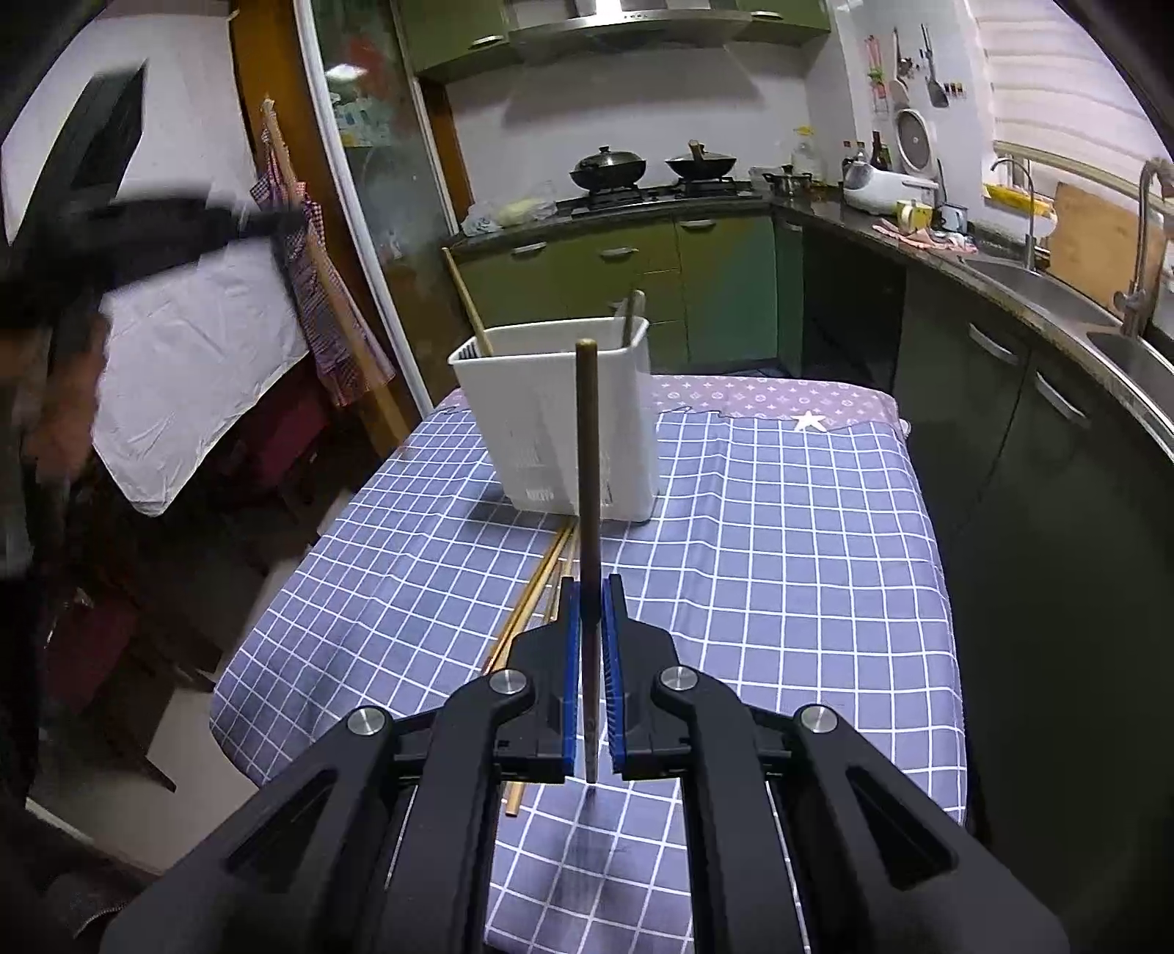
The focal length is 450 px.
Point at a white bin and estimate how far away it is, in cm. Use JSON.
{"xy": [519, 392], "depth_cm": 32.0}
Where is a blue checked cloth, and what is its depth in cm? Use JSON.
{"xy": [789, 564], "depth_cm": 31.4}
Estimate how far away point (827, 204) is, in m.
1.228
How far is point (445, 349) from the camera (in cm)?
157.7
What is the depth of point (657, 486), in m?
0.393
